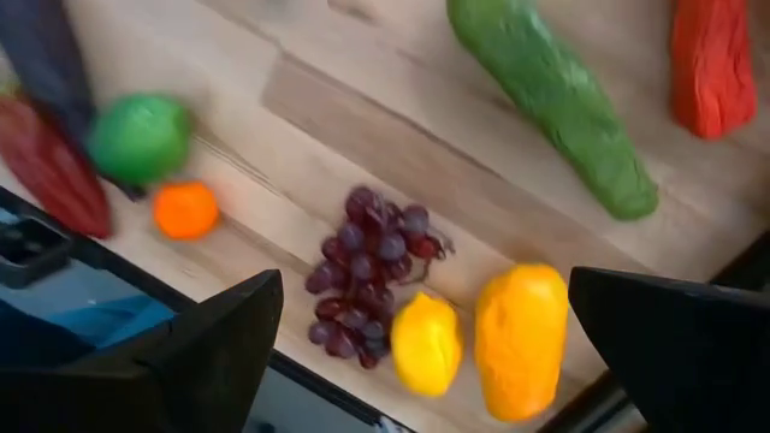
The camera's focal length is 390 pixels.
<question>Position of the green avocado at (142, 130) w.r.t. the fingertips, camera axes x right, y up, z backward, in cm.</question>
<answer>(-16.4, 7.2, -12.8)</answer>
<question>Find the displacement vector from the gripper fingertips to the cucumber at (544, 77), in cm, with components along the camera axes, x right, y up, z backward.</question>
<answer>(6.4, 8.7, -8.2)</answer>
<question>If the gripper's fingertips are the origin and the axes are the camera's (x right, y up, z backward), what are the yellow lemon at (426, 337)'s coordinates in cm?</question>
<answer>(1.1, -5.9, -14.2)</answer>
